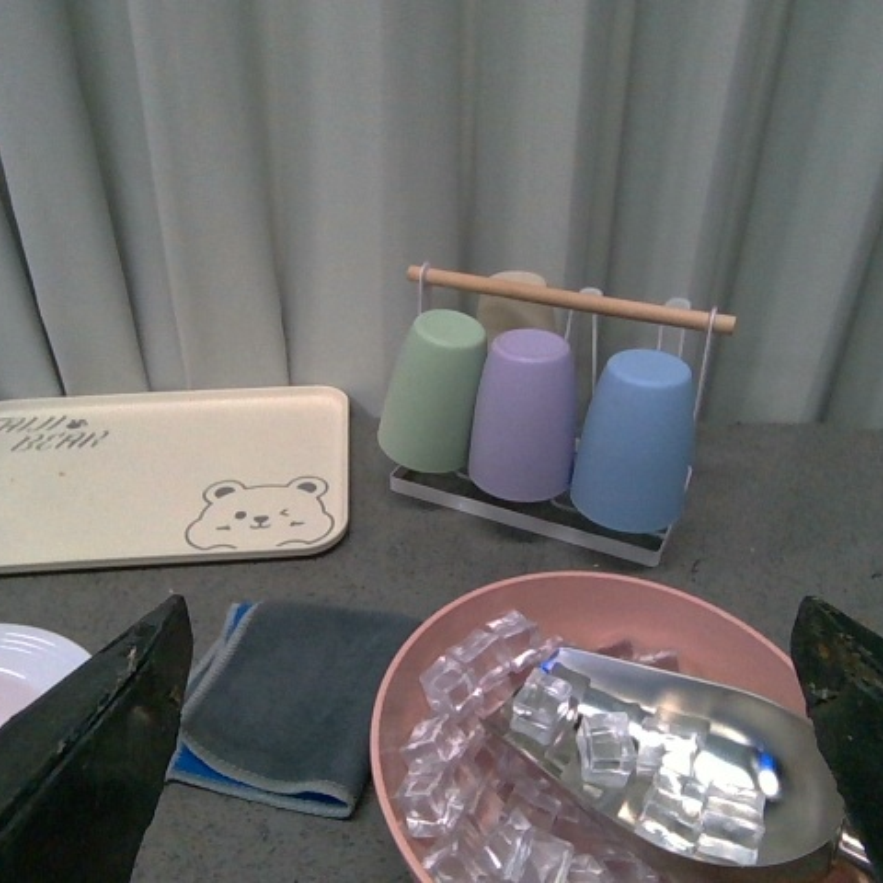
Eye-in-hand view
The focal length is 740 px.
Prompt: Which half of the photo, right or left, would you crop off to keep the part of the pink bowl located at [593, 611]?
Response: left

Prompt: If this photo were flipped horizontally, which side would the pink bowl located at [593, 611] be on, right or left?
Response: left

